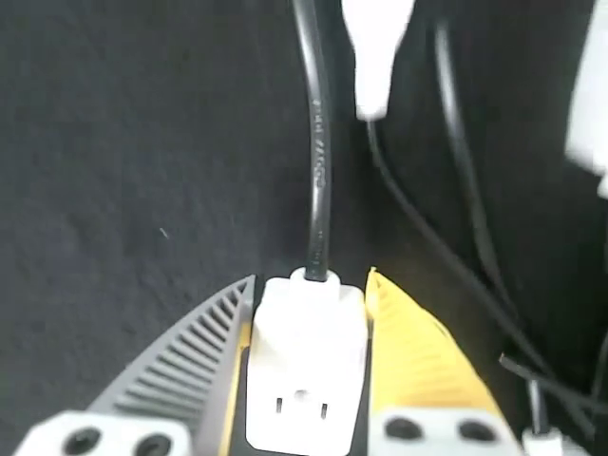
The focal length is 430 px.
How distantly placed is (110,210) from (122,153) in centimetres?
1.9

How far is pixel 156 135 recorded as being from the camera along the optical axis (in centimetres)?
13.1

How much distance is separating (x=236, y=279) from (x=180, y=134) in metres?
0.05

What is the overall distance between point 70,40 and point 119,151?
3.3 centimetres

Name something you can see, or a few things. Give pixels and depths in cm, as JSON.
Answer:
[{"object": "black tabletop", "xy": [124, 142], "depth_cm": 13.2}, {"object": "white outlet socket", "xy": [307, 371], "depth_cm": 10.7}]

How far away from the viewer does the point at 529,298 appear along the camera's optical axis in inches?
5.52

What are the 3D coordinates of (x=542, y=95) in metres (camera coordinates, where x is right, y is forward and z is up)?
(0.071, 0.124, 0.036)

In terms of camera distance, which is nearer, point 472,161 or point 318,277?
point 318,277

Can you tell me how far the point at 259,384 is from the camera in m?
0.11

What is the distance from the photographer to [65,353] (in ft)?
0.50

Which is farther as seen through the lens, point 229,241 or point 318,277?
point 229,241

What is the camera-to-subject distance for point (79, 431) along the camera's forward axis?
6.9cm

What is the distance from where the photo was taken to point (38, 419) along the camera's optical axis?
160mm

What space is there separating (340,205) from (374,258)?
2.1cm

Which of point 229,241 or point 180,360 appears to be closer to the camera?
point 180,360

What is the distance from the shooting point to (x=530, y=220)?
0.439ft

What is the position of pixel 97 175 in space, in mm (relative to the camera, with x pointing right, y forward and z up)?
(-61, 135, 15)

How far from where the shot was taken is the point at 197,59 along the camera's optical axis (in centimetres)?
12.5
